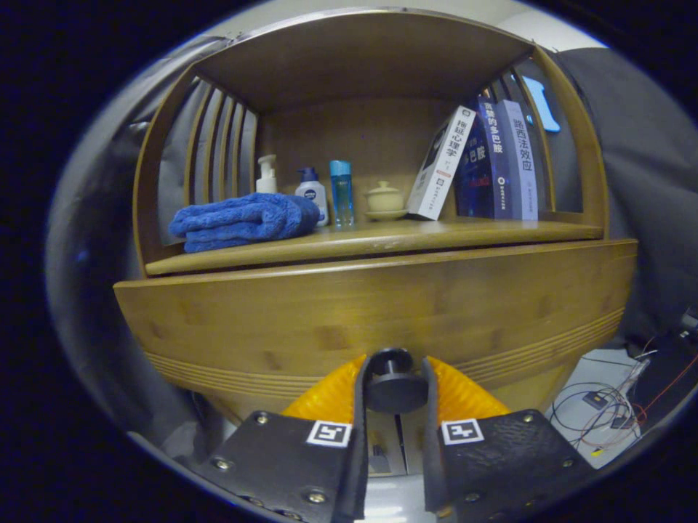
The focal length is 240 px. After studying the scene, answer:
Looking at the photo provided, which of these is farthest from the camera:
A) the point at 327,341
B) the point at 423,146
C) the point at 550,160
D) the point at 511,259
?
the point at 423,146

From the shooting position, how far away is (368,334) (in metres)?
0.159

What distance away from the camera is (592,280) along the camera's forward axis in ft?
0.432

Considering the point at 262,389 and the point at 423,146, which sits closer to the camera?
the point at 262,389

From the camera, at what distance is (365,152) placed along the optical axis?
497mm

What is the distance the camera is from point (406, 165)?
0.499 m

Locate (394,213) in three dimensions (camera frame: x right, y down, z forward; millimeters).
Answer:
(78, -99, 411)

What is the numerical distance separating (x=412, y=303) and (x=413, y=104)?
0.579m

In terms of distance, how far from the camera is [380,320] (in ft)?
0.516

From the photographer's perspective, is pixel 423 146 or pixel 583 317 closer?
pixel 583 317

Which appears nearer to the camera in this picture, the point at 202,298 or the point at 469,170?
the point at 202,298

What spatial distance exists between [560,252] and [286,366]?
24.4 cm

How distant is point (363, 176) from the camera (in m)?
0.511

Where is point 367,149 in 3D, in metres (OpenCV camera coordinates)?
(0.030, -0.298, 0.495)

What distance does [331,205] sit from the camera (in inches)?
19.98

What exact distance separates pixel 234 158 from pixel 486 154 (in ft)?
1.525

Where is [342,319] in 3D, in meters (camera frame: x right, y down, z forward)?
(-0.005, 0.045, 0.159)

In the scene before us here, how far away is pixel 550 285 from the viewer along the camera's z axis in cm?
13.6

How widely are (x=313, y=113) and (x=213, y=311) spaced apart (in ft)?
1.812

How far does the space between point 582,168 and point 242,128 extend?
23.68 inches

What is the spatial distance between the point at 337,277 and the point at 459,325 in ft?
0.314

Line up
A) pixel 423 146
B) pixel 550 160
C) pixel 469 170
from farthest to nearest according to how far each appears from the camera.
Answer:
pixel 423 146, pixel 469 170, pixel 550 160

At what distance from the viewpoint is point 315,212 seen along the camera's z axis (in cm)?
34.1
